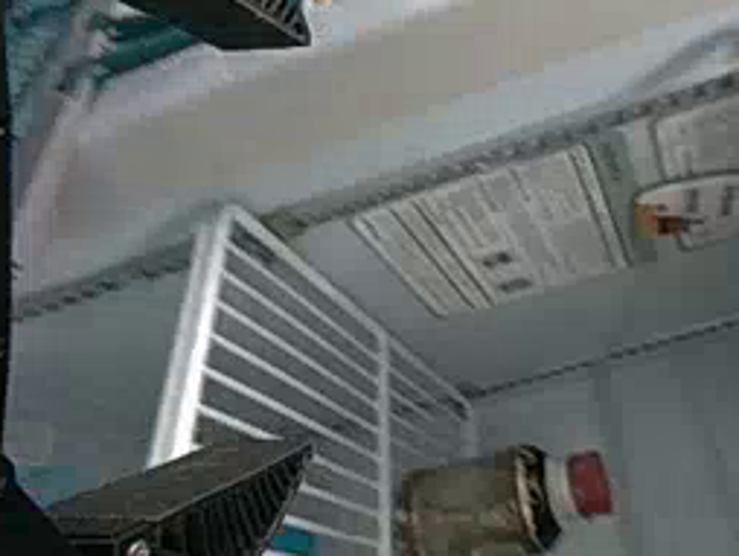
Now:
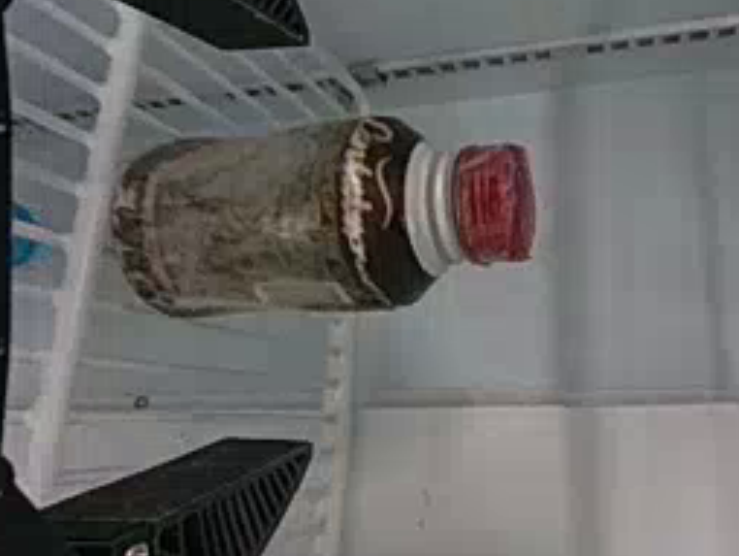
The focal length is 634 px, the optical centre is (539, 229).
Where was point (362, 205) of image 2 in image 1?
[529, 499]
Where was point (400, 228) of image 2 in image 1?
[547, 507]
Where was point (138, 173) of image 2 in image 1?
[403, 498]
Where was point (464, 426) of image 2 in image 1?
out of view
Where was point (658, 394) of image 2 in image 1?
out of view
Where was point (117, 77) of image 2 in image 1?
[383, 446]
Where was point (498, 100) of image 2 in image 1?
[559, 393]
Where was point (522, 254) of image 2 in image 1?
[610, 510]
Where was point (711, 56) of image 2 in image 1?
[691, 347]
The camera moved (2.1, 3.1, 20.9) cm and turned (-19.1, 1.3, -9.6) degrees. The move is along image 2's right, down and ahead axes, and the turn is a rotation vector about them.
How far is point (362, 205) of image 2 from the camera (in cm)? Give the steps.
Same point in image 1: (529, 499)
Lens distortion: small
Without the rotation = (529, 499) rotated by (19.1, -1.3, 9.6) degrees = (491, 268)
Parallax in x = 491 - 362 = 129 px
Pixels from centre = 491 - 539 = -48 px
Depth = (focal length * move right - pixels from centre * move ahead) / parallax = (634 * 2.1 - (-48) * 20.9) / 129 = (1331.4 - (-1003.2)) / 129 = 2334.6 / 129 = 18.1 cm
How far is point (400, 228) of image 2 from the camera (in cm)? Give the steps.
Same point in image 1: (547, 507)
Lens distortion: small
Without the rotation = (547, 507) rotated by (19.1, -1.3, 9.6) degrees = (507, 277)
Parallax in x = 507 - 400 = 107 px
Pixels from centre = 507 - 539 = -32 px
Depth = (focal length * move right - pixels from centre * move ahead) / parallax = (634 * 2.1 - (-32) * 20.9) / 107 = (1331.4 - (-668.8)) / 107 = 2000.2 / 107 = 18.7 cm
